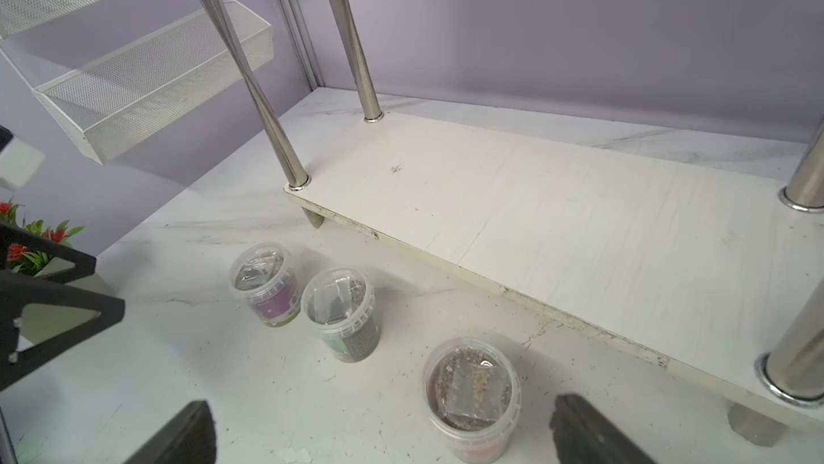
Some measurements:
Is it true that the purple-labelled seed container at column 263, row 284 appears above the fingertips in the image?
yes

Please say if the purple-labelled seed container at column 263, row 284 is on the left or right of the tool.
left

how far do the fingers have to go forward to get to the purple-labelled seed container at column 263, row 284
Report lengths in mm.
253 millimeters

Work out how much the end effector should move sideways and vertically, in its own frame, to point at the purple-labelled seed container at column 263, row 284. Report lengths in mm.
123 millimeters to the left / 161 millimeters down

